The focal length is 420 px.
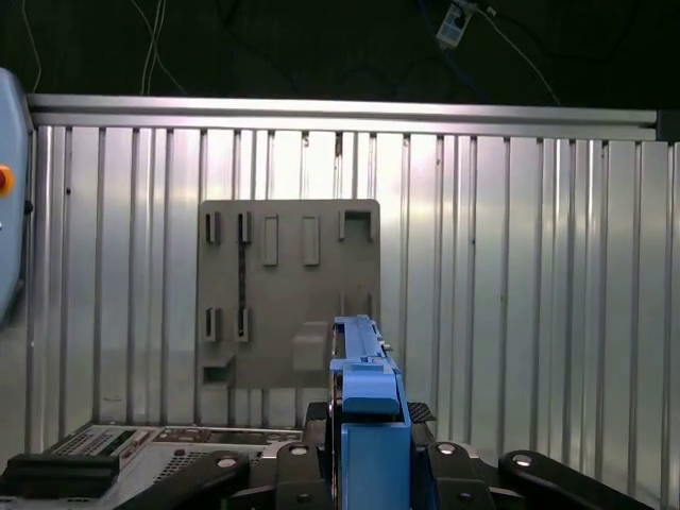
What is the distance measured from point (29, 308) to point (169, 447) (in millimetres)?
244

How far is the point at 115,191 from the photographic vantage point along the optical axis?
49.4 cm

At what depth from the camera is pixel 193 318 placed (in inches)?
19.49

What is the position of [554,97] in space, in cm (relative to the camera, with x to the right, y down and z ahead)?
(70.0, -52.5, 134.9)

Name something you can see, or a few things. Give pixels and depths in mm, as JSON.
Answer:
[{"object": "grey plate", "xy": [287, 299], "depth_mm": 488}]

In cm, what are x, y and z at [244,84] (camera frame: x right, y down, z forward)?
(-29.4, -55.8, 133.5)

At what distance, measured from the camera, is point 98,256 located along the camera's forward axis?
495 mm

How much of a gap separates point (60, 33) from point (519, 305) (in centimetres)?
159.2

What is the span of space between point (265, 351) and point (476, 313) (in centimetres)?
25.2

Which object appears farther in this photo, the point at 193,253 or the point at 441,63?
the point at 441,63

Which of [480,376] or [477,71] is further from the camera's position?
[477,71]

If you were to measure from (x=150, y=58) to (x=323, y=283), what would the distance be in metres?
1.228

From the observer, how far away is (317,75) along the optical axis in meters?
1.334

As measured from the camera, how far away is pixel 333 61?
4.372 ft

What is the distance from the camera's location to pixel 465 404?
49.9 cm

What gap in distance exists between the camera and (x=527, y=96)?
1346 millimetres

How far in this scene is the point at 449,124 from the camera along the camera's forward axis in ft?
1.638

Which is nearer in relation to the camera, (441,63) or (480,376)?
(480,376)
